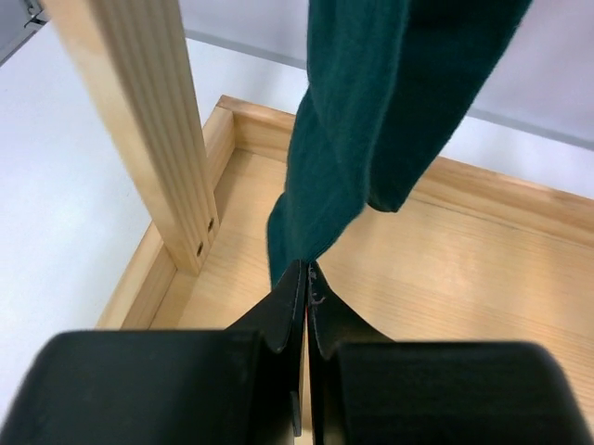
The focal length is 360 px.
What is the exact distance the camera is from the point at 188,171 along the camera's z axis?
199mm

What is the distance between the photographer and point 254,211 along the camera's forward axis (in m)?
0.31

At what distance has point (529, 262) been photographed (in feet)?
1.03

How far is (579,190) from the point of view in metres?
0.36

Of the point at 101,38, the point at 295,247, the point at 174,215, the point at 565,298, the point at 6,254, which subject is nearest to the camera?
the point at 101,38

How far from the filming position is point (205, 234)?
26.4 cm

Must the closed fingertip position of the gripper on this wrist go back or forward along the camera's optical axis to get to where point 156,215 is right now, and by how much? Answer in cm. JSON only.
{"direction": "forward", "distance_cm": 5.1}

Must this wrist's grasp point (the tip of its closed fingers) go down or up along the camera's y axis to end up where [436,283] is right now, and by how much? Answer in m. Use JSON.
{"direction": "down", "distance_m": 0.030}

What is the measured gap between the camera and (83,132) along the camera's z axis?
0.34 metres

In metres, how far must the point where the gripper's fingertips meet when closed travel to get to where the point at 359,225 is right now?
0.17

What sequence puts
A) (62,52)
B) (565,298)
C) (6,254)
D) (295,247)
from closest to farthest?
(295,247), (6,254), (565,298), (62,52)

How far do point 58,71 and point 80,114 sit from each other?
0.07 metres

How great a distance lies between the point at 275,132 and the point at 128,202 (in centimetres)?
13.8

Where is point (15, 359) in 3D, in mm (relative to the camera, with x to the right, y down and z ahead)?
(-192, 91, 240)

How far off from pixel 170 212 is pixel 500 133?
36.3cm

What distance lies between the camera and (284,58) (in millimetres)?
424

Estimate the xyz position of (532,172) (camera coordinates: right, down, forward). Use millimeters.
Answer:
(238, -52, 370)

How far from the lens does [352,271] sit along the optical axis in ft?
0.96

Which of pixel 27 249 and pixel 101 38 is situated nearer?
pixel 101 38

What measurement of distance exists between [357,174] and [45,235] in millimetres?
274

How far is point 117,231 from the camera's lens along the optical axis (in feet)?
0.96

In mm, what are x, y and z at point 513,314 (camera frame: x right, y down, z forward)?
(170, 74, 288)

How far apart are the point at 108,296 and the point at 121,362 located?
0.882 ft

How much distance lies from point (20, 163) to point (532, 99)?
51.4cm

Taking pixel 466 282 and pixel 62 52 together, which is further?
pixel 62 52

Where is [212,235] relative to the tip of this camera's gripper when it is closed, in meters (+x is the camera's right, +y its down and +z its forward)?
(-0.071, -0.009, 0.132)
